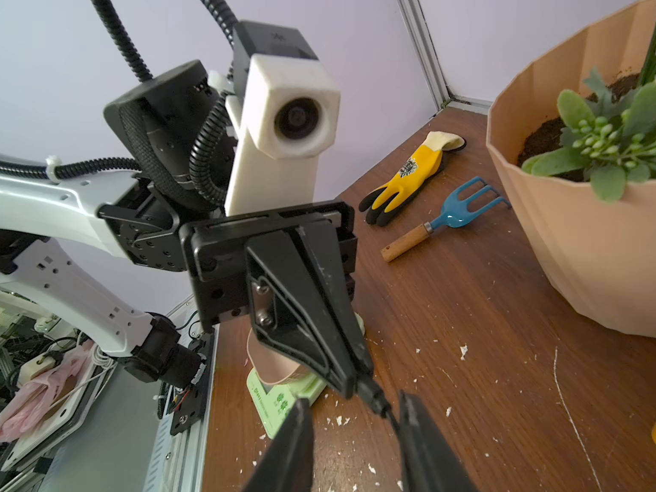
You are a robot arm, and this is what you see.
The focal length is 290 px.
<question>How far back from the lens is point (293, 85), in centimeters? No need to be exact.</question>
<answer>11 centimeters</answer>
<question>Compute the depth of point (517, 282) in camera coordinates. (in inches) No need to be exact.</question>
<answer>12 inches</answer>
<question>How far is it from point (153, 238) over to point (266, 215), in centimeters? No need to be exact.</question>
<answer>13 centimeters</answer>
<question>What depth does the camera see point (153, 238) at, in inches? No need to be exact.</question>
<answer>10 inches</answer>
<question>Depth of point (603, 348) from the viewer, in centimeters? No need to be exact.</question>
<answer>23 centimeters</answer>
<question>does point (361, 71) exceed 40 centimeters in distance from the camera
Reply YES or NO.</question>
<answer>YES</answer>
